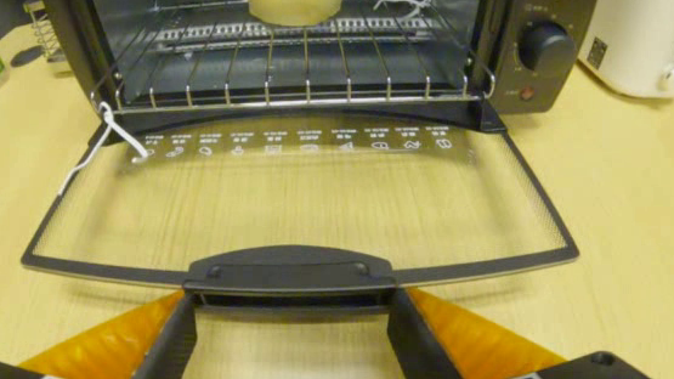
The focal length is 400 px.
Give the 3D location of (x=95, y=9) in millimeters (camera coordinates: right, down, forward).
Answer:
(-140, -120, 179)

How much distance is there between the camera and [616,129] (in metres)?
0.28

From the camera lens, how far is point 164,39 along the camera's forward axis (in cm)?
28.0

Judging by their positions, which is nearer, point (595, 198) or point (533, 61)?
point (533, 61)

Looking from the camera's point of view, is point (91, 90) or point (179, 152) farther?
point (179, 152)

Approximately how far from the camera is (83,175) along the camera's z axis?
0.23m

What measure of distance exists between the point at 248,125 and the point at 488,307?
20.6cm

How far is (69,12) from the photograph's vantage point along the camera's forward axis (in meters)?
0.17

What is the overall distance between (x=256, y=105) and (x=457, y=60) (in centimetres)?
13.6

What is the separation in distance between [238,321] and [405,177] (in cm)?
13.5

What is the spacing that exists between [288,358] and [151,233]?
0.11 metres

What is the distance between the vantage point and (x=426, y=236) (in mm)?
213

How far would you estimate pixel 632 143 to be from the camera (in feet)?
0.89

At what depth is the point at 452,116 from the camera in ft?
0.80

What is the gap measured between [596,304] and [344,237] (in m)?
0.15

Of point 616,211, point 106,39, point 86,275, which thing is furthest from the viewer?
point 616,211

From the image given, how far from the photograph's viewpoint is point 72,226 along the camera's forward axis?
205 millimetres

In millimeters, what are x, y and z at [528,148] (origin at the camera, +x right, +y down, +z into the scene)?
(140, -30, 264)

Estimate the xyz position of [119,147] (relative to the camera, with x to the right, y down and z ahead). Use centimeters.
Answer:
(-15.6, -3.2, 25.5)

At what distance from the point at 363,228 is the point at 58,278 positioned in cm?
17.6

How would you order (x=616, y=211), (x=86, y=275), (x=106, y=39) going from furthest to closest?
(x=616, y=211) → (x=106, y=39) → (x=86, y=275)

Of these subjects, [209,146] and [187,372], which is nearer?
[187,372]

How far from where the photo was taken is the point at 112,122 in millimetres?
216
